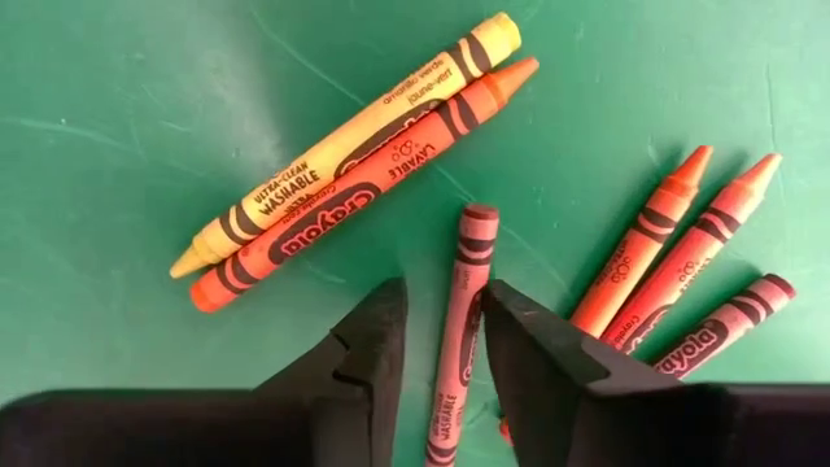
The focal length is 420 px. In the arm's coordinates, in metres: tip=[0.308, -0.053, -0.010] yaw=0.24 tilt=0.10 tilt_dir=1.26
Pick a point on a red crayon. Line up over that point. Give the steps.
Red crayon: at (457, 330)
Spot straight below the gripper: (453, 300)
Error right in the picture ≈ 0.001 m
Error up in the picture ≈ -0.005 m
Picture right, in the arm's axes = (cos(yaw), sin(yaw)) = (cos(0.24), sin(0.24)) = (0.971, 0.238)
Picture up, in the arm's axes = (-sin(yaw), cos(yaw)) = (-0.238, 0.971)
Move = error right · picture right + error up · picture up = 0.001 · (0.971, 0.238) + (-0.005) · (-0.238, 0.971) = (0.002, -0.005) m
Goal = tip + move = (0.308, -0.053) + (0.002, -0.005) = (0.310, -0.058) m
Length of the move = √(0.002² + (-0.005)²) = 0.005 m
Lined up before the move (within 0.02 m)? 0.005 < 0.02, so yes
